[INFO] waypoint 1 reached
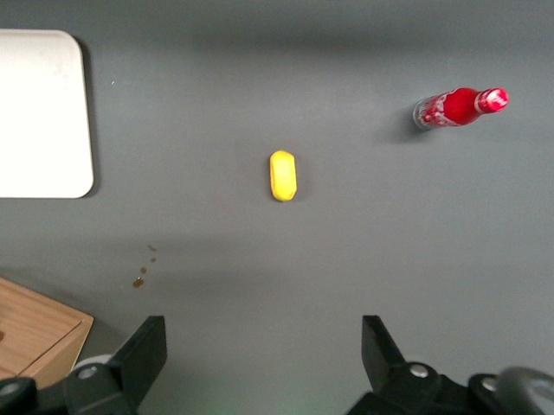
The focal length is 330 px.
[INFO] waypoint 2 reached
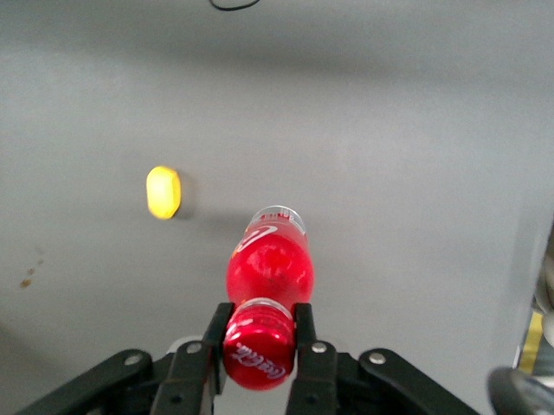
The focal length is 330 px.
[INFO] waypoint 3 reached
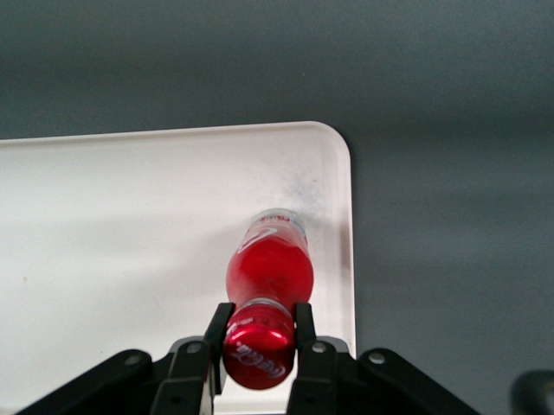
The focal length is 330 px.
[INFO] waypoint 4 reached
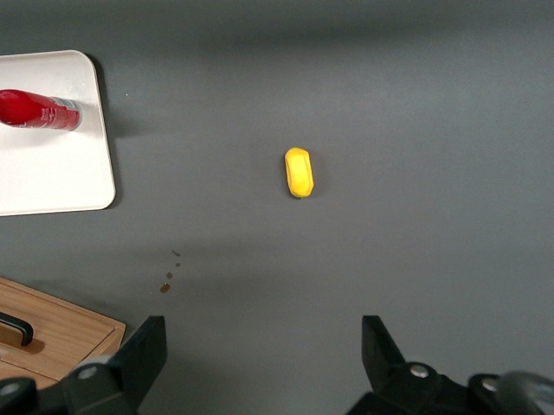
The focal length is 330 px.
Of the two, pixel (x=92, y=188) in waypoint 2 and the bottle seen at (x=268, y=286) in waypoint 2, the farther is pixel (x=92, y=188) in waypoint 2.
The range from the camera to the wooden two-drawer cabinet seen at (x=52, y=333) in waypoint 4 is 54.5 cm.
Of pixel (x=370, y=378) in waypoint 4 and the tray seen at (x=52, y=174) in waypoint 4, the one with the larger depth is the tray seen at (x=52, y=174) in waypoint 4.
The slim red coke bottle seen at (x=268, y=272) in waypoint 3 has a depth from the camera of 16.4 cm.
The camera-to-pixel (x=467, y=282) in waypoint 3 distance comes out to 30.2 cm.
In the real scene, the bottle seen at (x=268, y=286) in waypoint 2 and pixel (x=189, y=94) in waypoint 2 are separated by 44.3 cm, point to point.
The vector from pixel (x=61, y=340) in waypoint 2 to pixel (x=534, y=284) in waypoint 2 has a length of 83.9 cm.
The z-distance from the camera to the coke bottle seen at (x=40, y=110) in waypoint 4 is 47.3 cm.
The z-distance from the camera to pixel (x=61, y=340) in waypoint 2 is 61.9 cm.
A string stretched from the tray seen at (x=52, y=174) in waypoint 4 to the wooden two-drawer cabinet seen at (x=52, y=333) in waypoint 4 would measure 27.2 cm.
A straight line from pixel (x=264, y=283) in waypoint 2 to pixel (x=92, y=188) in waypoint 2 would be 51.3 cm long.
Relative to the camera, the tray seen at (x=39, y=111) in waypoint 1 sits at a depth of 54.7 cm.
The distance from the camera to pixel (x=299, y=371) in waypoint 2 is 9.6 cm.
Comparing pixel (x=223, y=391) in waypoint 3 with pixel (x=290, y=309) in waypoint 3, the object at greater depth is pixel (x=223, y=391) in waypoint 3.
